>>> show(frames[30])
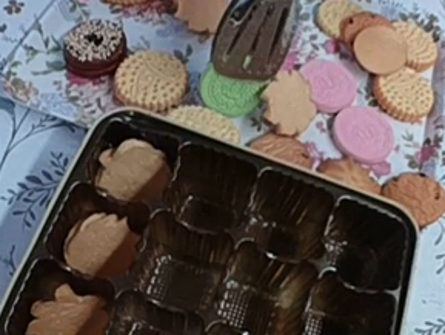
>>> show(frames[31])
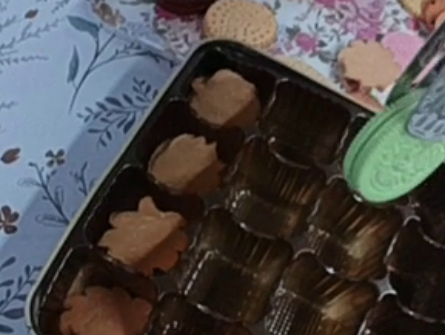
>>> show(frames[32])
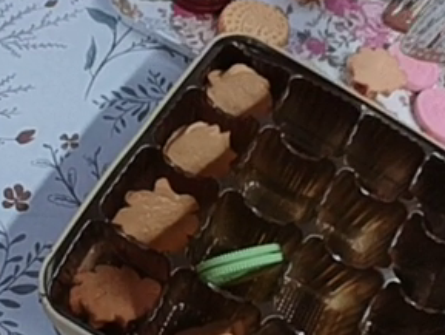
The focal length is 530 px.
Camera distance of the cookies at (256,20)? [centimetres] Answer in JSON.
{"estimate_cm": 35.1}
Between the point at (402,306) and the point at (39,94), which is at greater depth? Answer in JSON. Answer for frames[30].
{"estimate": "point at (39,94)"}
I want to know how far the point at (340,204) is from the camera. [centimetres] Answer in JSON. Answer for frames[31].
{"estimate_cm": 26.3}
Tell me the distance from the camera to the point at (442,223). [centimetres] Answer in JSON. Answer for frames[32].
{"estimate_cm": 29.3}
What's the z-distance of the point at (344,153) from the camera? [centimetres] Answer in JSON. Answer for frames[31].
{"estimate_cm": 28.3}
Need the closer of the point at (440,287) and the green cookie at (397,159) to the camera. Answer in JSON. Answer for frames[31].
{"estimate": "green cookie at (397,159)"}
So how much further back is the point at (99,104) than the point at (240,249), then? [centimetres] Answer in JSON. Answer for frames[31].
{"estimate_cm": 7.4}
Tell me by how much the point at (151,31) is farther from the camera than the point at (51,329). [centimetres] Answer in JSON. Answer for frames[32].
{"estimate_cm": 10.1}
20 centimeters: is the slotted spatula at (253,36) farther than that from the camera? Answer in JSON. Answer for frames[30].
{"estimate": true}
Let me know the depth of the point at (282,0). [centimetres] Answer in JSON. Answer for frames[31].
{"estimate_cm": 37.0}
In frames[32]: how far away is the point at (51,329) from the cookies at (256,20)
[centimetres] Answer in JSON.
{"estimate_cm": 23.5}
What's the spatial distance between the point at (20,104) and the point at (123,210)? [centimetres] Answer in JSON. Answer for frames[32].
{"estimate_cm": 11.4}
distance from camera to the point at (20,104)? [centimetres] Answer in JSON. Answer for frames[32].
{"estimate_cm": 30.2}
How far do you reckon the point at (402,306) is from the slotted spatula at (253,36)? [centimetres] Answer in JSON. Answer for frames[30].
{"estimate_cm": 16.7}
